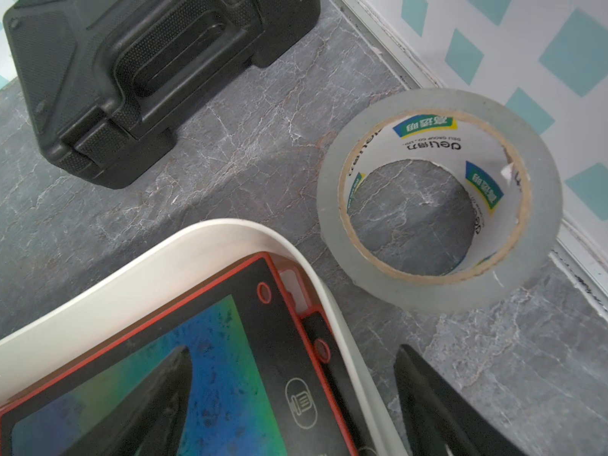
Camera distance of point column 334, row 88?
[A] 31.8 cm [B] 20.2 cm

B

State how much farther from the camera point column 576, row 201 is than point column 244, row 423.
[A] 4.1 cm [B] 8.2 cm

A

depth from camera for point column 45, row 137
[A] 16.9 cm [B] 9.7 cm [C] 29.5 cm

A

